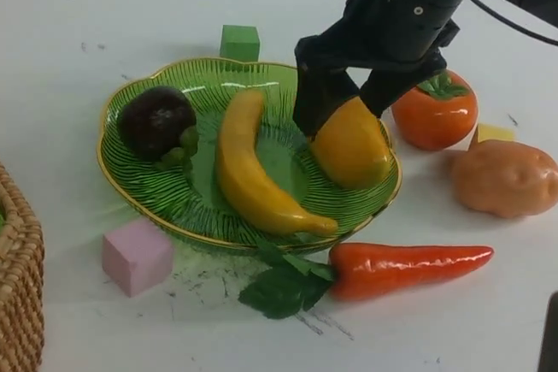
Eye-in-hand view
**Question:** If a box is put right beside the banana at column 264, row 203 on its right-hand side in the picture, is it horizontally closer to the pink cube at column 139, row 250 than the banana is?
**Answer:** no

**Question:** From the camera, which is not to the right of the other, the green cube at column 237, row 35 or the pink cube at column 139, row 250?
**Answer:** the pink cube

